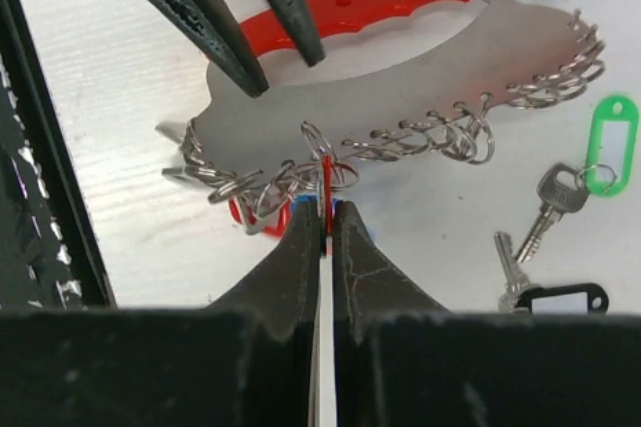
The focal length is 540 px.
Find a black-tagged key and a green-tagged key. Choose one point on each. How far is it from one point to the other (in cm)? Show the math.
Black-tagged key: pixel (576, 299), depth ≈ 26.8 cm
Green-tagged key: pixel (616, 115), depth ≈ 25.1 cm
Offset across the image ≈ 9.2 cm
Depth offset = 26.8 - 25.1 = 1.7 cm
Total distance = √(offset across the image² + depth offset²) = √(9.2² + 1.7²) = 9.4 cm
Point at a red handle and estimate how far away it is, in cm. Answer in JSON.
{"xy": [353, 4], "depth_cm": 22.8}
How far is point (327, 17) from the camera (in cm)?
22.8
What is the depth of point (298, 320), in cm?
7.0
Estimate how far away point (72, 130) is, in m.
0.237
